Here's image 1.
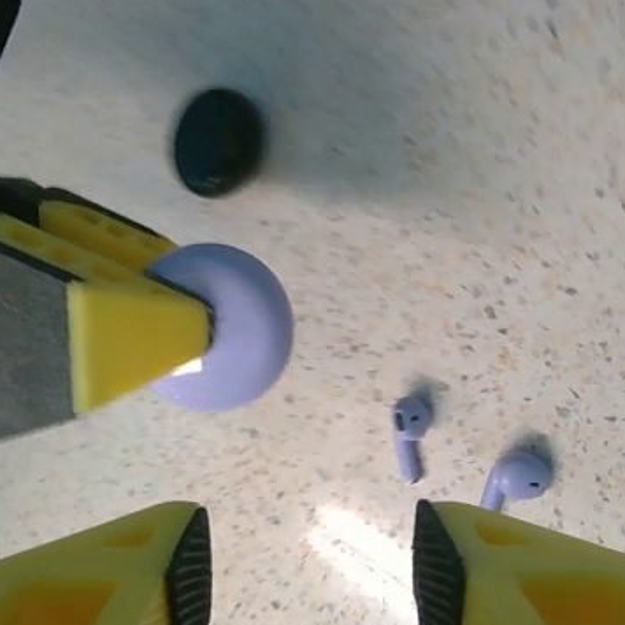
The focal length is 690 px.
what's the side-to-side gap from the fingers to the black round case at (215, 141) 4.0 cm left
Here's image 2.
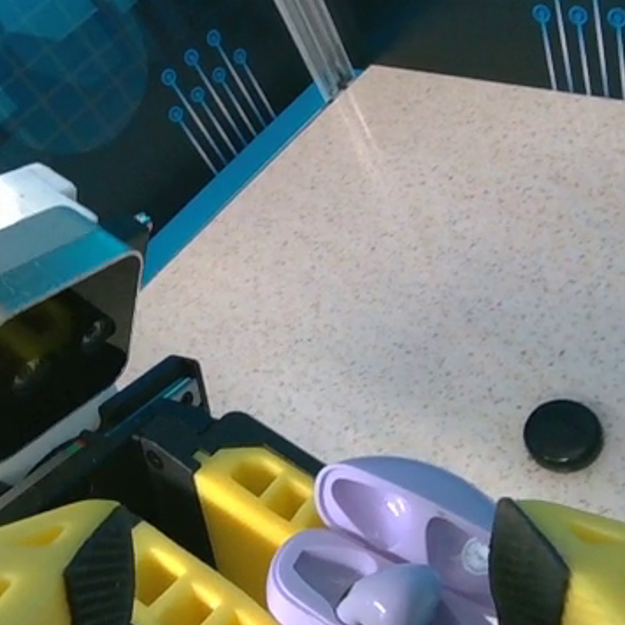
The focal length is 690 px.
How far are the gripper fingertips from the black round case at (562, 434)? Roughly 38.5 cm
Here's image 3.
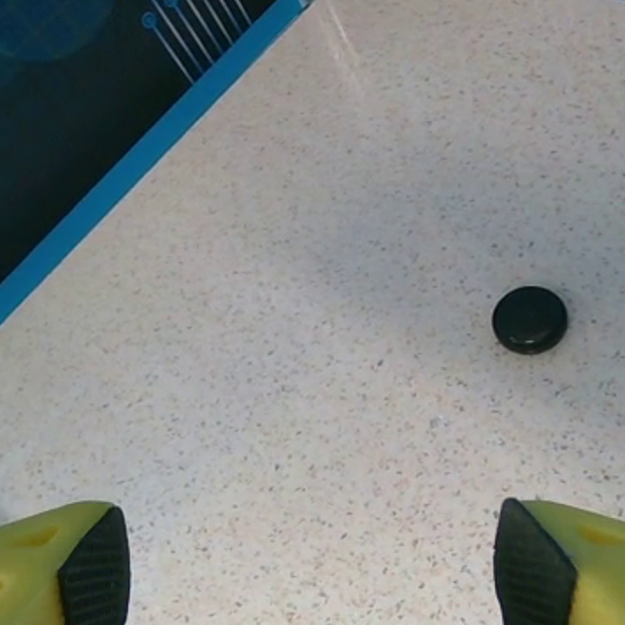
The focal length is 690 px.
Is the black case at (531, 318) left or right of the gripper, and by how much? 14.9 cm right
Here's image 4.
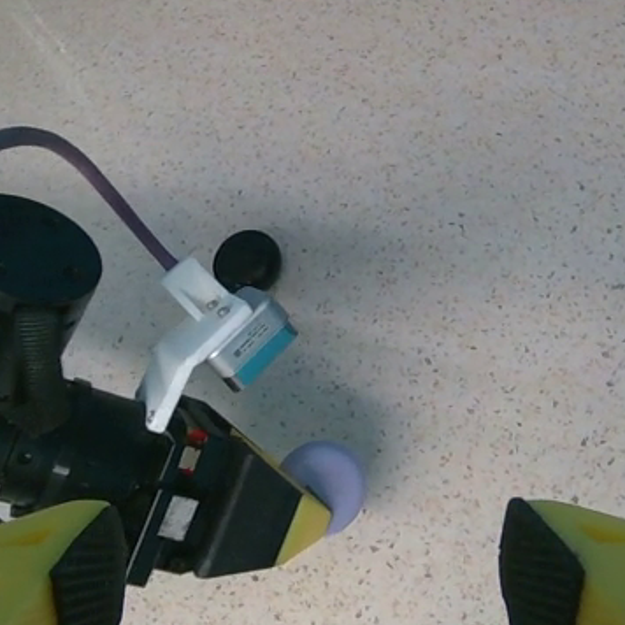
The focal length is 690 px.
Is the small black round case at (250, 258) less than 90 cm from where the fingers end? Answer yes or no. Yes
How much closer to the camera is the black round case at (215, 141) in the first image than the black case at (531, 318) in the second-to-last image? 15.7 cm
